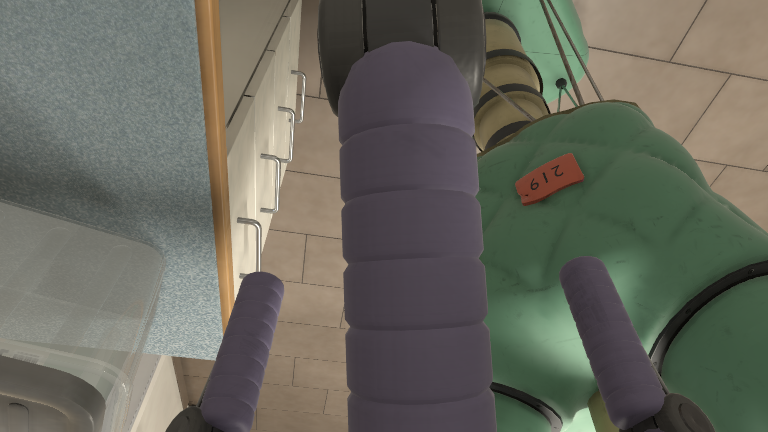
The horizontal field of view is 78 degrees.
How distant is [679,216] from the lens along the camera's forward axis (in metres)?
0.41

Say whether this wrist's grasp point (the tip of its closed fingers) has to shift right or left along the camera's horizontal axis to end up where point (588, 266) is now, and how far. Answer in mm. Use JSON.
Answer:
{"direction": "right", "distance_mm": 51}

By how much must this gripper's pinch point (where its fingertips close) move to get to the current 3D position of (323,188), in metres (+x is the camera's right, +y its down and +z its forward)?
(-0.228, -0.097, 1.590)

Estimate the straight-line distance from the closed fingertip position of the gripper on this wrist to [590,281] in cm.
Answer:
5.5

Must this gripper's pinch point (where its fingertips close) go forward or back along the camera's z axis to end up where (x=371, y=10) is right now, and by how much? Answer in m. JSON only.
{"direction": "back", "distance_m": 0.087}

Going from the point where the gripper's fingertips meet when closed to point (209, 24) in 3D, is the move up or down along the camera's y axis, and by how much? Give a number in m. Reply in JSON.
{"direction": "up", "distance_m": 0.192}

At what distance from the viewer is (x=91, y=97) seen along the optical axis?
53.2 cm

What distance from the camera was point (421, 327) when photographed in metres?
0.04

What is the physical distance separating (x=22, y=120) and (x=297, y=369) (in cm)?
220.4

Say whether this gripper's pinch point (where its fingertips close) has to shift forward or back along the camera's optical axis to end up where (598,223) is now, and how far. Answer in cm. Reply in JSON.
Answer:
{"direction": "forward", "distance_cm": 29.5}

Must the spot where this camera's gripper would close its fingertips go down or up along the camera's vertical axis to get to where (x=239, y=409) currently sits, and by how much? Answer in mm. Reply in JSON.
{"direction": "down", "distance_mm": 51}

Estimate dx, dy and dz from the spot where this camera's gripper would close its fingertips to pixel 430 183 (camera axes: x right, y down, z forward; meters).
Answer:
(-0.004, 0.000, -0.091)

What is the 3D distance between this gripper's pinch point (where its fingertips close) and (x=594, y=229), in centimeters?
34.4

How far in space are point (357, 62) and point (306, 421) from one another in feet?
10.56

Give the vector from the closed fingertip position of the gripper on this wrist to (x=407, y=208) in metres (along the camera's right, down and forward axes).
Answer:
(-0.006, 0.002, -0.092)

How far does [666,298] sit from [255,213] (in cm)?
74.6

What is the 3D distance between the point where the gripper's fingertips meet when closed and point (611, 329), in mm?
61

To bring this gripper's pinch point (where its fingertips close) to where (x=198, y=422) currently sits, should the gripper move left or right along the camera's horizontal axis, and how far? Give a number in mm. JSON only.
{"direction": "left", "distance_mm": 53}

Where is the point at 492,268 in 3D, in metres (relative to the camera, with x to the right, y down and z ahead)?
(0.107, 0.052, 0.469)

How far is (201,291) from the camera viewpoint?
0.76 metres
